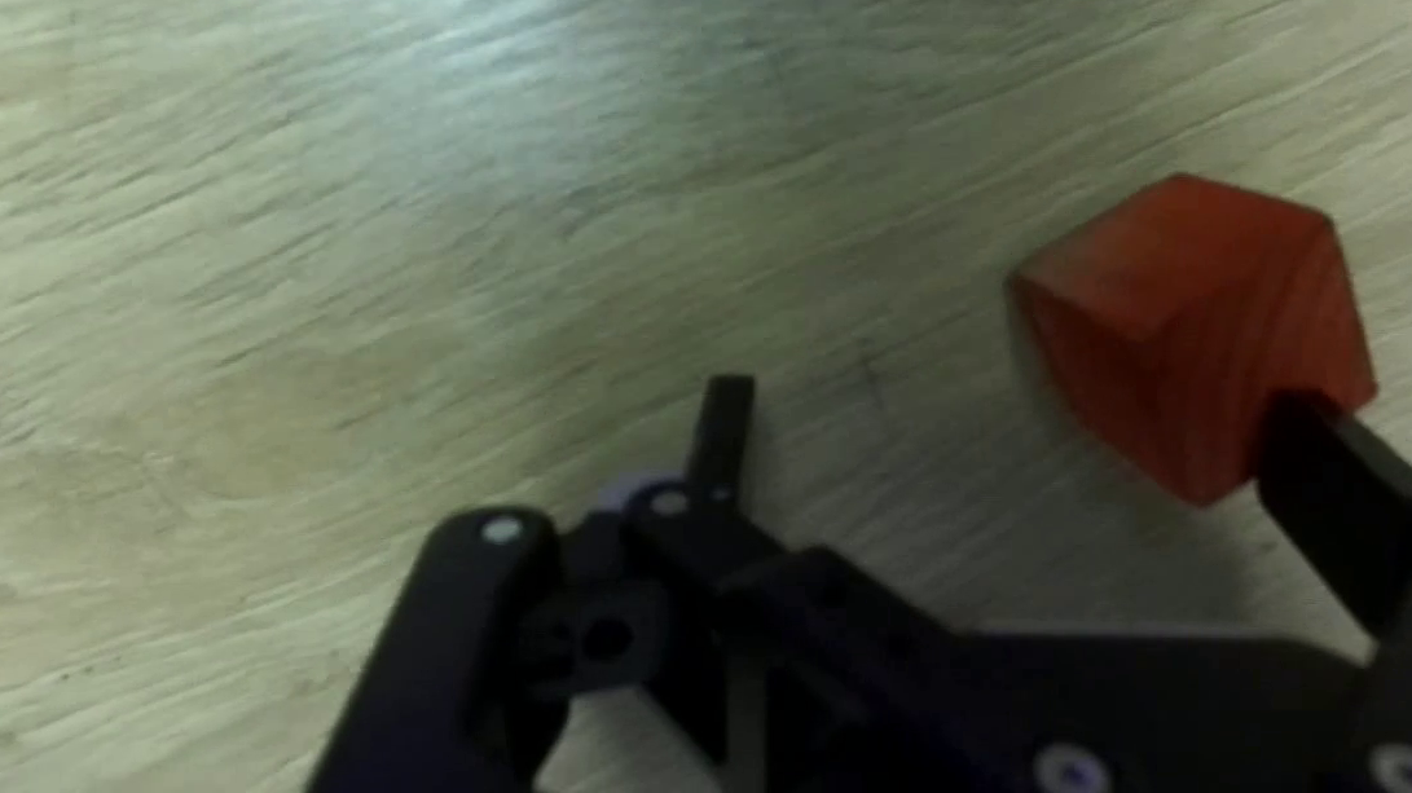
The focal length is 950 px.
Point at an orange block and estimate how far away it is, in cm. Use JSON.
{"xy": [1187, 303], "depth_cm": 14.8}
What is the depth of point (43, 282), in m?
0.151
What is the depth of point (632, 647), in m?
0.117
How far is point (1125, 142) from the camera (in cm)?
18.8
